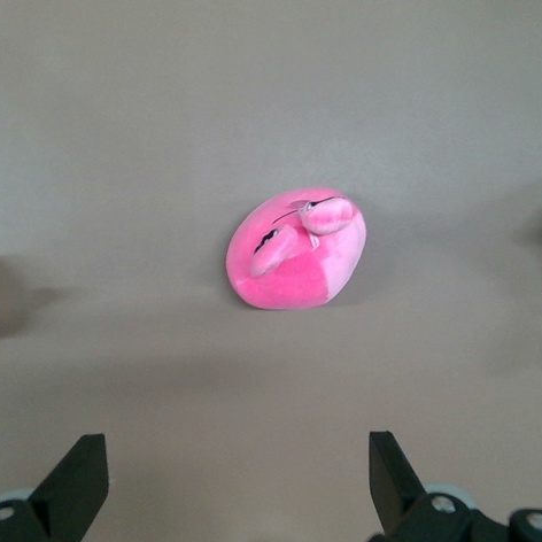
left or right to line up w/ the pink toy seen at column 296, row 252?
Right
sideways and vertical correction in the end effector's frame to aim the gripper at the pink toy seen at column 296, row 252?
Right by 0.046 m and up by 0.049 m
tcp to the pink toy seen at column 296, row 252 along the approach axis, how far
0.343 m
